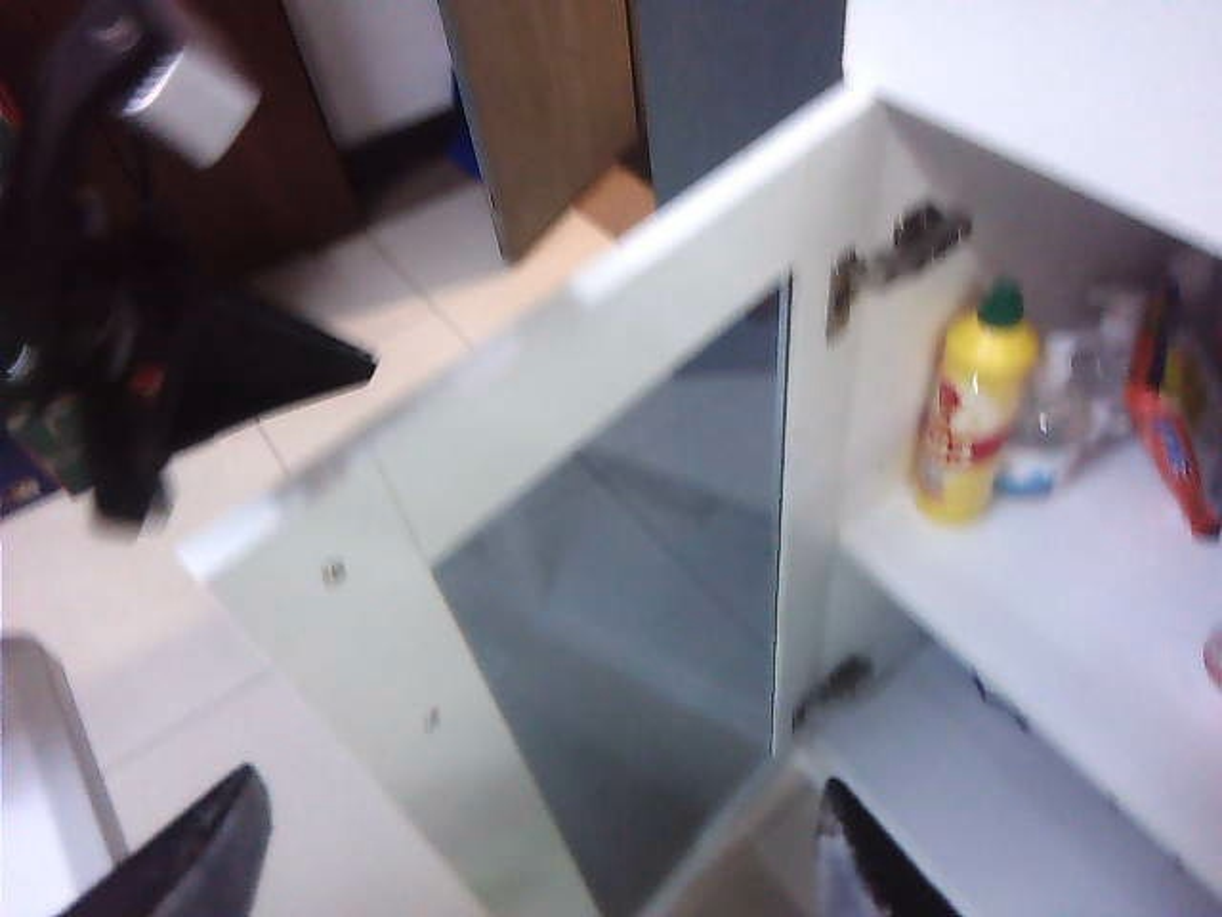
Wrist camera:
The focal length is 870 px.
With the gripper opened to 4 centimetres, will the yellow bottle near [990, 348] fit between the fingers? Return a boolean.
False
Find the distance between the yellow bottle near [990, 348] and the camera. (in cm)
59.1 centimetres
